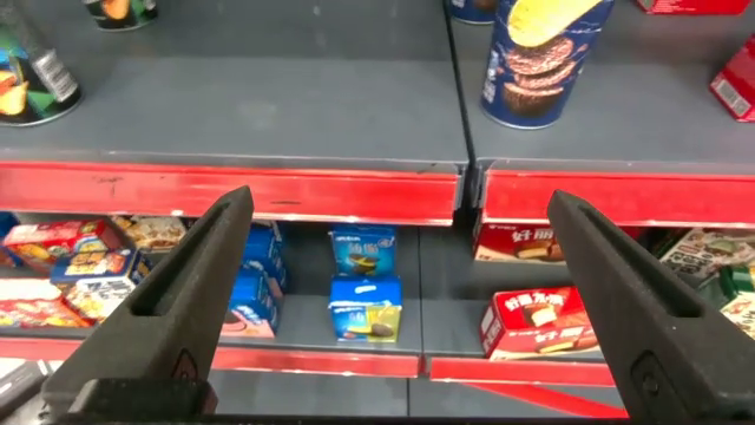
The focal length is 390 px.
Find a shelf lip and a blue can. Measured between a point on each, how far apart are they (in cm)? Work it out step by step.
Shelf lip: at (643, 200), depth ≈ 27.4 cm
Blue can: at (546, 30), depth ≈ 24.1 cm
Difference in the image plane ≈ 13.6 cm
Depth difference = 27.4 - 24.1 = 3.3 cm
Total distance = sqrt(difference in the image plane^2 + depth difference^2) = sqrt(13.6^2 + 3.3^2) = 14.0 cm
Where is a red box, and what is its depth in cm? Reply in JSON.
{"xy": [536, 325], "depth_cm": 52.0}
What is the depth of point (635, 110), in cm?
30.7
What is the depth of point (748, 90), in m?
0.290
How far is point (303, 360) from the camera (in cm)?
63.8
